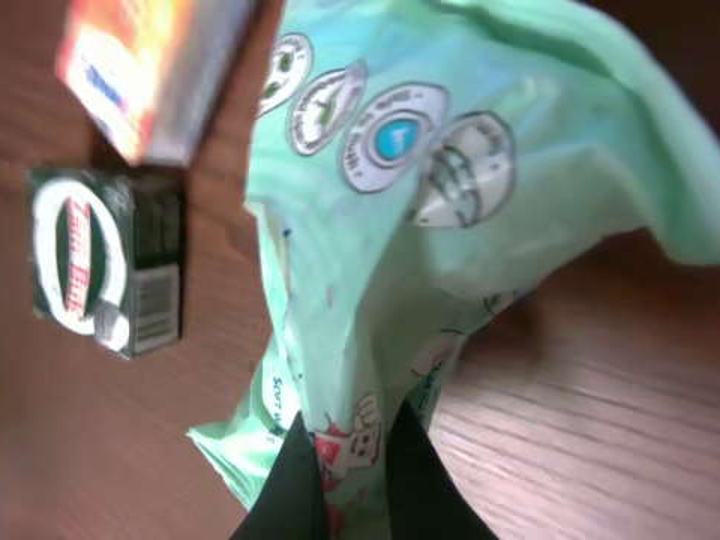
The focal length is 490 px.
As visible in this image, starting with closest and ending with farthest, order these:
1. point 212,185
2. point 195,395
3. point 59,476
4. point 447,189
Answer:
point 447,189
point 212,185
point 195,395
point 59,476

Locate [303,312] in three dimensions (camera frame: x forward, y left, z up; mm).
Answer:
(75, 9, -7)

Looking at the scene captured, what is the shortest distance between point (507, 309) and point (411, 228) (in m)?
0.064

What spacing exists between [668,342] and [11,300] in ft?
0.960

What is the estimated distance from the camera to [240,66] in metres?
0.154

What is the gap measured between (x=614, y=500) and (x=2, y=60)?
11.79 inches

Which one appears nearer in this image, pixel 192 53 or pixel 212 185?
pixel 192 53

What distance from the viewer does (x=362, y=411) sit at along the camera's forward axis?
0.233 feet

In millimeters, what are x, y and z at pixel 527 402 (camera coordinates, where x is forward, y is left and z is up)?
(125, -42, -34)

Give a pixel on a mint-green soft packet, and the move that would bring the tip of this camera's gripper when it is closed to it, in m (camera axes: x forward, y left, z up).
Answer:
(467, 257), offset (-0.023, -0.020, 0.036)

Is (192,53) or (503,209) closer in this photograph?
(503,209)

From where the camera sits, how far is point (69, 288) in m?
0.177

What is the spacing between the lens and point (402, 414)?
84 mm

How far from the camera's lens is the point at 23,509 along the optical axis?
0.920ft

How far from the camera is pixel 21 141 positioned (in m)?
0.225

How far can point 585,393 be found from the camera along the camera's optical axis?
11.8 centimetres

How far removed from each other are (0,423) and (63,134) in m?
0.188

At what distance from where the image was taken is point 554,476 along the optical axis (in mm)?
124

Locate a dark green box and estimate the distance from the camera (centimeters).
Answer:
(110, 258), 16.2 centimeters
